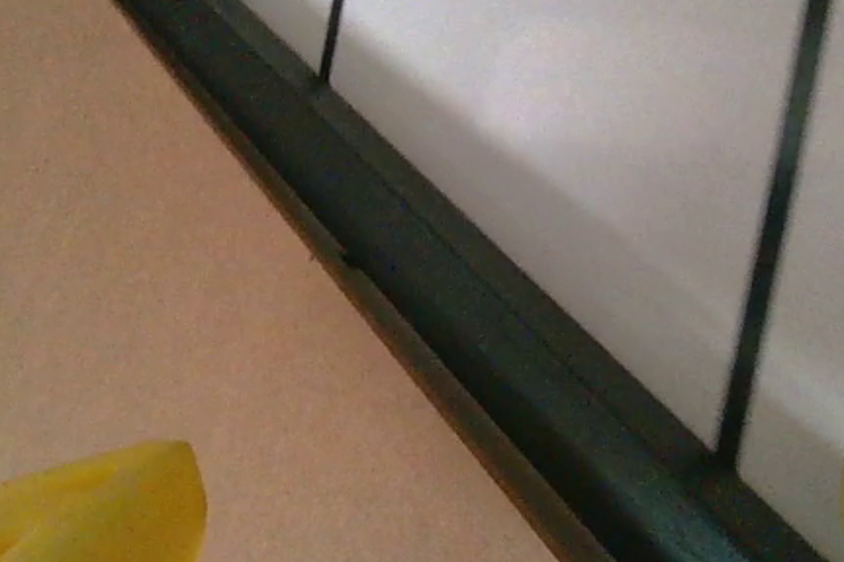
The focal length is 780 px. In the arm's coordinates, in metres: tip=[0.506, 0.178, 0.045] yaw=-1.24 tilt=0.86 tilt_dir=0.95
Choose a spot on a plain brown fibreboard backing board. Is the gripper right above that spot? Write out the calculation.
Plain brown fibreboard backing board: at (94, 288)
Where the gripper would land: (595, 455)
Offset right in the image ≈ -0.134 m
Offset up in the image ≈ 0.031 m
Image right, in the arm's axes = (cos(yaw), sin(yaw)) = (cos(-1.24), sin(-1.24)) = (0.325, -0.946)
Image up, in the arm's axes = (-sin(yaw), cos(yaw)) = (0.946, 0.325)
Move = offset right × image right + offset up × image up = -0.134 × (0.325, -0.946) + 0.031 × (0.946, 0.325) = (-0.014, 0.137) m
New position = tip + move = (0.506, 0.178) + (-0.014, 0.137) = (0.492, 0.315) m
Length of the move = √((-0.014)² + 0.137²) = 0.138 m
Lined up (within 0.02 m)? 0.138 ≥ 0.02, so no
